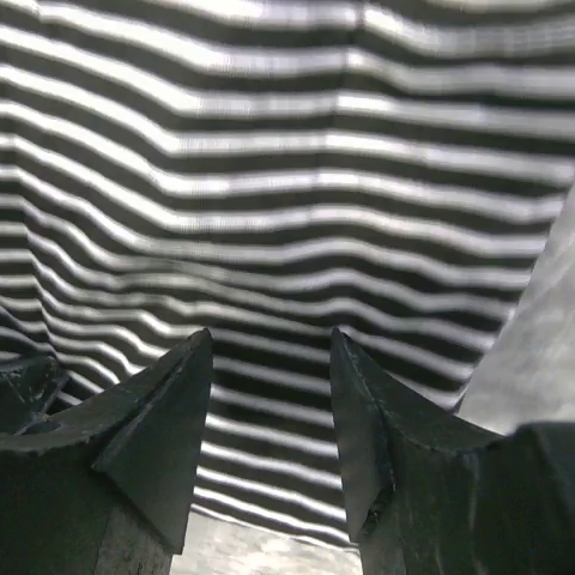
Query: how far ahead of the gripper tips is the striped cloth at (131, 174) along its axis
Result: Still 2.5 cm.
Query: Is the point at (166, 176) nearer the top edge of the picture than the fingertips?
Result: Yes.
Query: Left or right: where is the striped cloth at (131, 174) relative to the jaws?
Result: Left, no doubt.
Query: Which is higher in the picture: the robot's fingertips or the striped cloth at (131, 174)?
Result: In the picture, the striped cloth at (131, 174) appears higher than the robot's fingertips.
